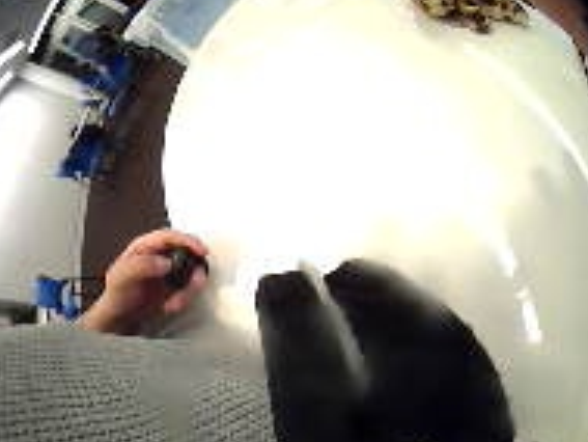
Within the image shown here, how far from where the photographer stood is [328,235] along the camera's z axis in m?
0.216

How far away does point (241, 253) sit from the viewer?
0.255m

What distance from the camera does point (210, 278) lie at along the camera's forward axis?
0.266 metres

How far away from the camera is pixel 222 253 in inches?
10.61
